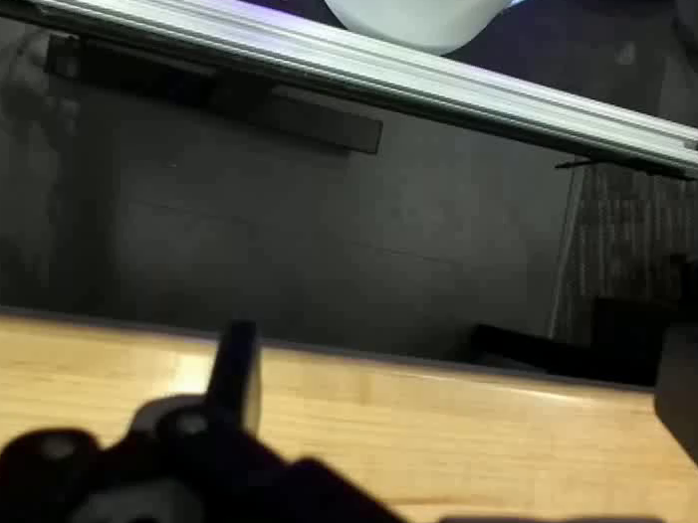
The spot at pixel (219, 312) — depth? Answer: 1.33 m
The spot at pixel (600, 513) — depth? Answer: 0.40 m
The spot at pixel (183, 518) — depth? Answer: 0.11 m
The spot at pixel (184, 73) — depth? Answer: 1.29 m
The spot at pixel (265, 144) — depth? Answer: 1.35 m
The spot at pixel (625, 220) — depth? Answer: 1.60 m
